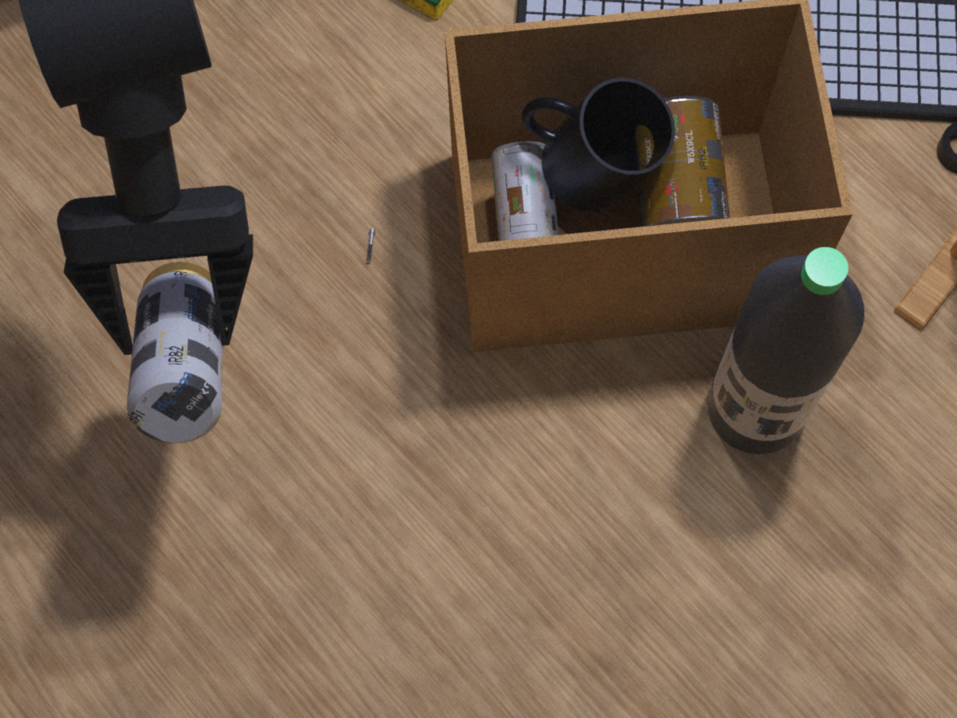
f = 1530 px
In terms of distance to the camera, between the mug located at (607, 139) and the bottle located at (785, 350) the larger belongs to the mug.
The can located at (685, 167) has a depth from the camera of 4.2 ft.
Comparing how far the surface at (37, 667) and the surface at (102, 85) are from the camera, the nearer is the surface at (102, 85).
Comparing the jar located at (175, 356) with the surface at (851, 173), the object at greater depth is the surface at (851, 173).
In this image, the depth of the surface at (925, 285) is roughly 4.6 ft.
